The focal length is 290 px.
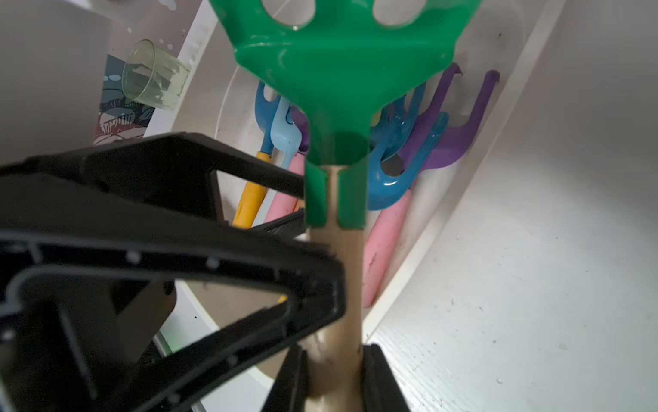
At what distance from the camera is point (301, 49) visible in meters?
0.072

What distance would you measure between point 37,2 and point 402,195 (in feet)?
0.693

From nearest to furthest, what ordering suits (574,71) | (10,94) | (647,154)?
(10,94) → (647,154) → (574,71)

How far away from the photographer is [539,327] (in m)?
0.206

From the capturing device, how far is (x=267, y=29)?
70 millimetres

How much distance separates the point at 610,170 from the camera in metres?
0.194

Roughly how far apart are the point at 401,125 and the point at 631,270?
0.173 m

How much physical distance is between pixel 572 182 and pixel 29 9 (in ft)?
0.920

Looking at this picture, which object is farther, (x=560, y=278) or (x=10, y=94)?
(x=560, y=278)

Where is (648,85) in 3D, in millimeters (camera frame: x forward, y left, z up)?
(187, -210, 74)

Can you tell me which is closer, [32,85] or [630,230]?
[32,85]

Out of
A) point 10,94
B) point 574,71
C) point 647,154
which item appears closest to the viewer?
point 10,94

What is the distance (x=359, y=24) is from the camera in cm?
7.1

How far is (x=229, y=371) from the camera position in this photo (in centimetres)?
7.0

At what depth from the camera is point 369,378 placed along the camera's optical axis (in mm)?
80

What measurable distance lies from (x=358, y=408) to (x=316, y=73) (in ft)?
0.268

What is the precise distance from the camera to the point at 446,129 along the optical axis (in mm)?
219

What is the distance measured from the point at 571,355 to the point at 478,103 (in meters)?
0.172

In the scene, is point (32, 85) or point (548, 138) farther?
point (548, 138)

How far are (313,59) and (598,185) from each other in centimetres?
22.4

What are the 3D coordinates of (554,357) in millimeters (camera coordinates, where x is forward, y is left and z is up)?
(201, -153, -95)

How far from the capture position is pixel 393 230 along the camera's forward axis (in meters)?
0.234

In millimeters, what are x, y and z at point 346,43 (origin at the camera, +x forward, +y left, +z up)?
(71, -4, 38)
